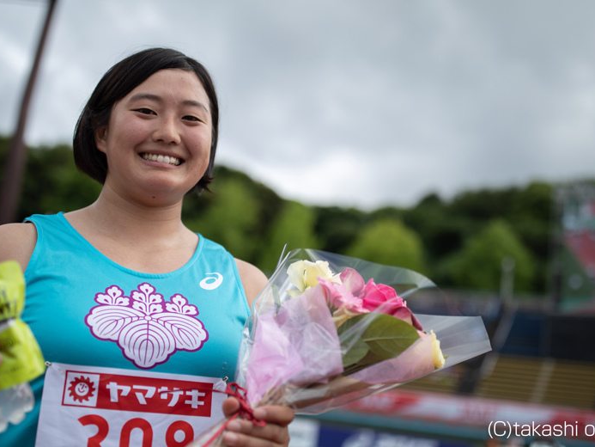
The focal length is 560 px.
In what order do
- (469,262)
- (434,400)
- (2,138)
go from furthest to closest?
(469,262) → (2,138) → (434,400)

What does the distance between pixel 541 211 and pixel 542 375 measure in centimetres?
3397

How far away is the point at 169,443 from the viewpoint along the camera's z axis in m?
1.46

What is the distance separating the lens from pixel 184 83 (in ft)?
5.39

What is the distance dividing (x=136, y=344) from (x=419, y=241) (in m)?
50.3

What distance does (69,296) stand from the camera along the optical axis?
1.45m

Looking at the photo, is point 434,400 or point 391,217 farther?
point 391,217

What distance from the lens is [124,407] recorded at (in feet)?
4.71

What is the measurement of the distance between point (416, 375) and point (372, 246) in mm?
42179

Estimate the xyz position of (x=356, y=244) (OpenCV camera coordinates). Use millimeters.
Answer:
(4965, 1764, 47293)

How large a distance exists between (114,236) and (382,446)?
8.90 metres

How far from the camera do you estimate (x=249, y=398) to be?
131 centimetres

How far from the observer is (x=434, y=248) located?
2140 inches

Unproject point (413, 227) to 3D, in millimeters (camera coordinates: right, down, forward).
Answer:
(11611, 388, 56527)

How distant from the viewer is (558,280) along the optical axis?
78.1 ft

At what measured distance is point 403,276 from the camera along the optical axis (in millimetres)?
1647

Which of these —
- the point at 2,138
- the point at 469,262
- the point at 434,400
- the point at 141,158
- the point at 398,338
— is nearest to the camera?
the point at 398,338

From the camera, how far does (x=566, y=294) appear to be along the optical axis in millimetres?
23636

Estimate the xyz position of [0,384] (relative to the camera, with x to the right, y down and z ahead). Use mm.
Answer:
(-565, 306, 1071)

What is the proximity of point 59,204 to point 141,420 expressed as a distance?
30.0 metres

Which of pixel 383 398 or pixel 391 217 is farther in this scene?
pixel 391 217

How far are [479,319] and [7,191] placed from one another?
26.8 ft
